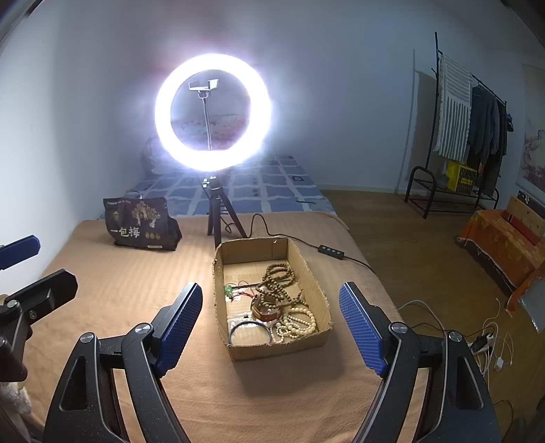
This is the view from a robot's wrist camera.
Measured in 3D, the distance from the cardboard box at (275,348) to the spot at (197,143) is 42.1 centimeters.
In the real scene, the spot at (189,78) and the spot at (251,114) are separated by 16.4 centimeters, point to point.
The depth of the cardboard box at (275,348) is 26.9 centimeters.
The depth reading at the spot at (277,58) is 128.6 centimeters.
